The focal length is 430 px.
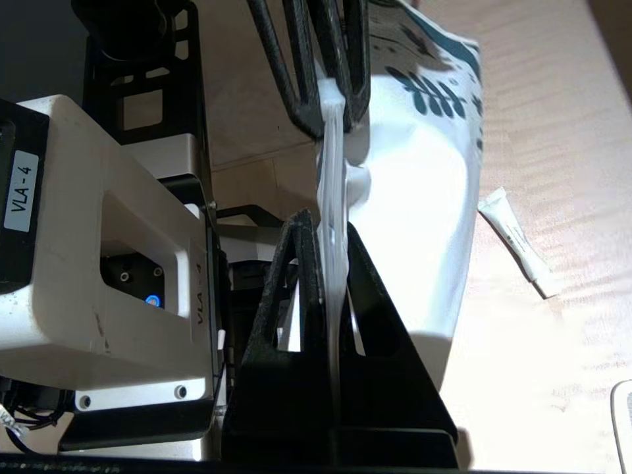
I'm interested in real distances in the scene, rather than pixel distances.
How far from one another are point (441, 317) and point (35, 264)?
173 millimetres

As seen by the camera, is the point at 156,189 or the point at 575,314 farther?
the point at 156,189

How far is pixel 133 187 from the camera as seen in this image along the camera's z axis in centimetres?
29.7

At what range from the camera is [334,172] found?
10.9 cm

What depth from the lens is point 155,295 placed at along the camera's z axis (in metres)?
0.431

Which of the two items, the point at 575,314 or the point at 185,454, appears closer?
the point at 575,314

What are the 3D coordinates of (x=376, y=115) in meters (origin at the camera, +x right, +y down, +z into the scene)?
(0.020, -0.041, 0.144)

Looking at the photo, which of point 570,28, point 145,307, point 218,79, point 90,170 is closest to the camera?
point 90,170

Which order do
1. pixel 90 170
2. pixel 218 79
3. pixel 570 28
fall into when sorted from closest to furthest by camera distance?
pixel 90 170
pixel 570 28
pixel 218 79

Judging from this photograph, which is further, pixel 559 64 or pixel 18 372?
pixel 559 64

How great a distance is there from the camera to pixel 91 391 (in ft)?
1.275

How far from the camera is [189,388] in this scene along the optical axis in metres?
0.380

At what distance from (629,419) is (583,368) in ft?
0.100

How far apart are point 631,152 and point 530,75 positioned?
8.4 cm

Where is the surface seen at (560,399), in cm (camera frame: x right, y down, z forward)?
(13.8, 9.2, 25.1)

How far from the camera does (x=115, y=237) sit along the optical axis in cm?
32.2

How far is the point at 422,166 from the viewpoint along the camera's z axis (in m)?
0.143

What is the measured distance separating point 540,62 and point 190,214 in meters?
0.320

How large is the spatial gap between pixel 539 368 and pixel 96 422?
1.219ft

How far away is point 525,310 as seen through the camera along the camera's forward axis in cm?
26.9

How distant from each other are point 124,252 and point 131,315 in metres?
0.191

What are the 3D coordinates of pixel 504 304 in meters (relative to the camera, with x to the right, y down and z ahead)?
(0.116, 0.041, 0.272)

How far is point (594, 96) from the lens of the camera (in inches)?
12.08
